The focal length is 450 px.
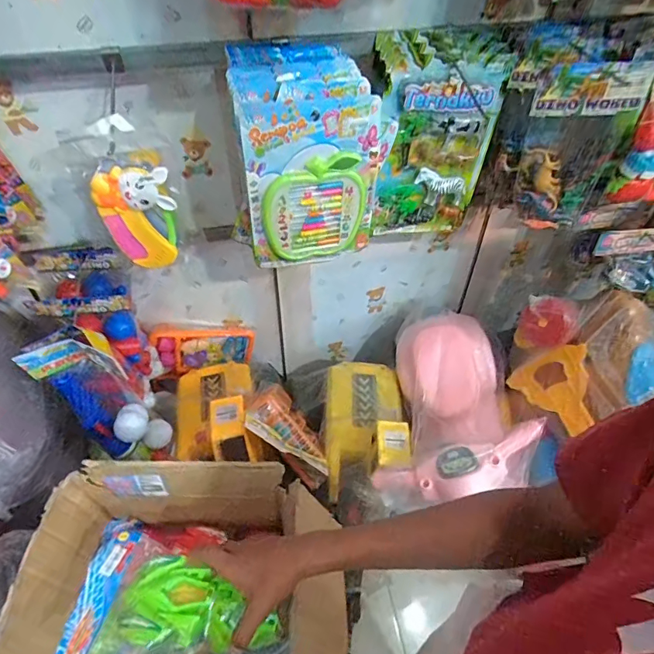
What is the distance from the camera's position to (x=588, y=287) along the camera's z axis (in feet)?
4.597

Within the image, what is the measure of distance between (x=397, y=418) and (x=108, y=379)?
2.299ft

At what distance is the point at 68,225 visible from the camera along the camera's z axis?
3.131ft

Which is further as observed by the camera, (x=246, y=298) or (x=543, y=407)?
(x=246, y=298)

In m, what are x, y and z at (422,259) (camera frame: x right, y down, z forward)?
(0.279, -0.195, 1.296)

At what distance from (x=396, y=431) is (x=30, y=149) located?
3.173ft

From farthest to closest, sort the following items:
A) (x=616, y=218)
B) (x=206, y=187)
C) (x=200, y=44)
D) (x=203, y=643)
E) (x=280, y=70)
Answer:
(x=616, y=218) > (x=206, y=187) > (x=200, y=44) > (x=280, y=70) > (x=203, y=643)

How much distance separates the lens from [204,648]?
0.465m

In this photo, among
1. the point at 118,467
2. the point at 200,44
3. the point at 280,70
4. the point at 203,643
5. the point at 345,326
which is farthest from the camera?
the point at 345,326

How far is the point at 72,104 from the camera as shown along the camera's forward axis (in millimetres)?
820

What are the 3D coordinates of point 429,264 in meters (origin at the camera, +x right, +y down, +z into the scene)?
(0.305, -0.185, 1.321)

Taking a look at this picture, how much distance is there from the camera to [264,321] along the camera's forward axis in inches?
52.46

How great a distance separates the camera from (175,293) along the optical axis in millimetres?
1168

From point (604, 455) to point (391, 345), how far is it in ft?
2.174

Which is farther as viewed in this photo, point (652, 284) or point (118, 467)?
point (652, 284)

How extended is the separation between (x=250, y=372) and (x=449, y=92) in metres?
0.876

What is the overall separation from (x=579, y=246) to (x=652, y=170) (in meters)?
0.419

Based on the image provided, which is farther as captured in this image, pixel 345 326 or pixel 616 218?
pixel 345 326

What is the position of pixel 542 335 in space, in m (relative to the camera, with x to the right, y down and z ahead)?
(0.526, 0.022, 1.089)

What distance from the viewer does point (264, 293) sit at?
4.108 feet

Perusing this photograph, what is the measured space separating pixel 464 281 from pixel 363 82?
82.8cm

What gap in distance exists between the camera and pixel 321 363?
4.911 feet

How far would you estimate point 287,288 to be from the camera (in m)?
1.261
